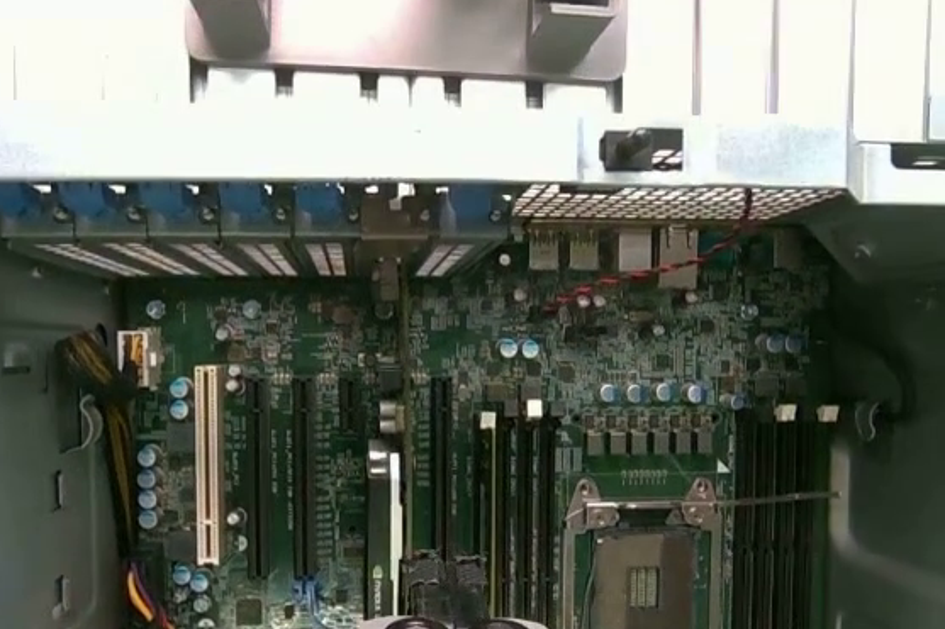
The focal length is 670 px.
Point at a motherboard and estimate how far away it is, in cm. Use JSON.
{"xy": [518, 417], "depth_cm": 29.7}
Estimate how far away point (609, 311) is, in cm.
30.6
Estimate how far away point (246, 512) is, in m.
0.297
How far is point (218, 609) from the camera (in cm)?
29.9
